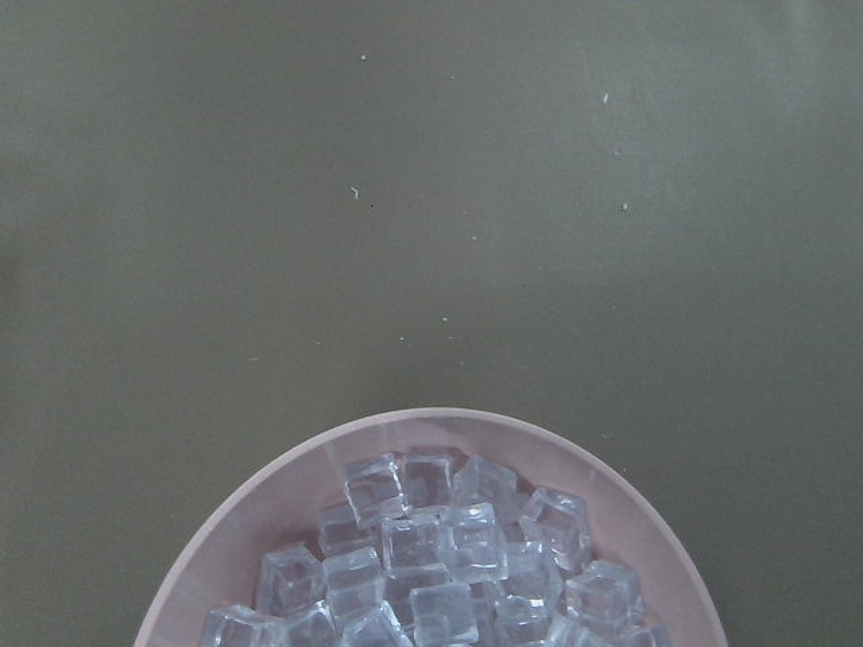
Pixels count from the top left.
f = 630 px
Prompt: Should someone behind the camera, looking the same way, grab the pink bowl located at [274, 506] with their left or right hand if they want to reach across their body?
Response: right

Prompt: Within the frame, could more equal-width items be lined up side by side to the left of the pink bowl located at [274, 506] than to its right?
Response: no

